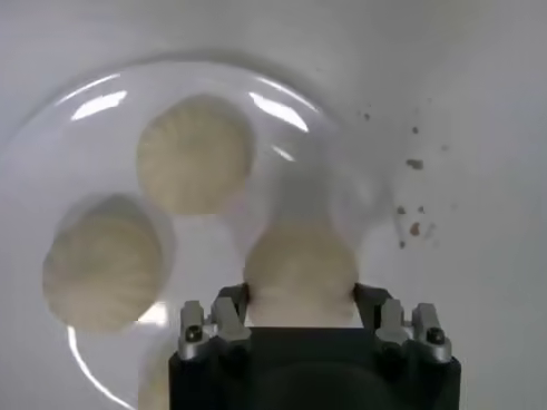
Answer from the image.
Can you measure the surface at 371,20 to the surface at 379,242? (Unit: mm) Digits only. Answer: 207
How far away does the plate at 25,145 sit from the point where this was shot? (Unit: mm) Digits only. Answer: 296
From the camera's point of view, is the surface at 379,242 more than 700 mm away? Write 1 for yes and 0 for no. Answer: 0
Is the surface at 118,201 more in the foreground than the surface at 519,140? Write 1 for yes and 0 for no. Answer: 1
Need depth of the surface at 371,20 from the camera. (Unit: mm) Digits only. Answer: 338
quick q: the surface at 280,132 under 200 mm from the cam? Write 1 for yes and 0 for no. Answer: 0
From the surface at 8,138, how far is the plate at 25,145? (Unit: mm) Digits only. Answer: 14
Looking at this photo, what's the depth of the surface at 123,384? (Unit: mm) Digits only. Answer: 296
